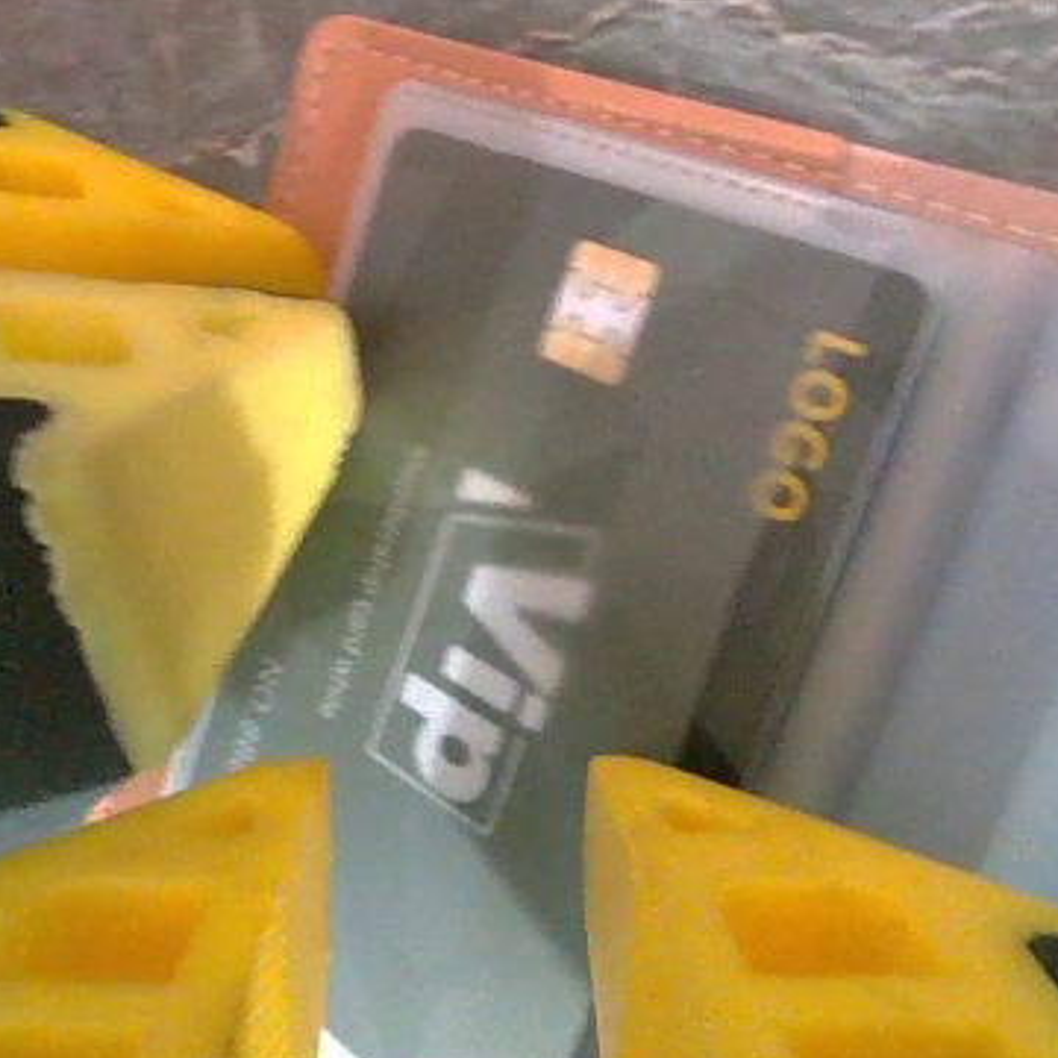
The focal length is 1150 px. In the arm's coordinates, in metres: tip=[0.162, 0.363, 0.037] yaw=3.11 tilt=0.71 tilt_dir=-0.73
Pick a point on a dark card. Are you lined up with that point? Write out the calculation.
Dark card: pixel (683, 451)
Spot straight below the gripper: (552, 759)
Offset right in the picture ~ 0.013 m
Offset up in the picture ~ 0.029 m
Picture right, in the arm's axes = (cos(yaw), sin(yaw)) = (cos(3.11), sin(3.11)) = (-1.000, 0.032)
Picture up, in the arm's axes = (-sin(yaw), cos(yaw)) = (-0.032, -1.000)
Move = offset right * picture right + offset up * picture up = 0.013 * (-1.000, 0.032) + 0.029 * (-0.032, -1.000) = (-0.014, -0.029) m
New position = tip + move = (0.162, 0.363) + (-0.014, -0.029) = (0.148, 0.334) m
Distance to move = sqrt((-0.014)**2 + (-0.029)**2) = 0.032 m
Lined up (within 0.02 m)? 0.032 >= 0.02, so no
